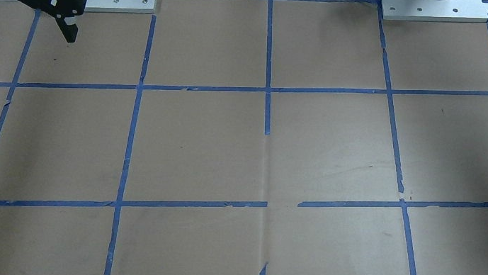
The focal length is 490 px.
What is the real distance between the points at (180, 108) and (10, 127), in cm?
30.6
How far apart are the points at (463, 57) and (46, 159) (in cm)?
83.1
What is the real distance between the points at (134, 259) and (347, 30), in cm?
61.3
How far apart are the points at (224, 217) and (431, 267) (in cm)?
35.4
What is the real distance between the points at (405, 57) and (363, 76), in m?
0.110
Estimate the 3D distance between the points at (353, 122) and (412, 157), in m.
0.129
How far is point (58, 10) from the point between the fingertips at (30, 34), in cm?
7.3
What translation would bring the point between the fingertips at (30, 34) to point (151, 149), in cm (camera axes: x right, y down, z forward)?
2.2, 13.9, 35.7
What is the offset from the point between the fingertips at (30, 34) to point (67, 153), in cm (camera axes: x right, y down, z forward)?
-12.2, 14.6, 33.7
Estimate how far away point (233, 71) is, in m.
0.988
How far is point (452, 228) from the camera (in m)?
0.850
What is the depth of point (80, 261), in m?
0.795
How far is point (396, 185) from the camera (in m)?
0.880
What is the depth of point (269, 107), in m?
0.948
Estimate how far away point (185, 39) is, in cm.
102.7
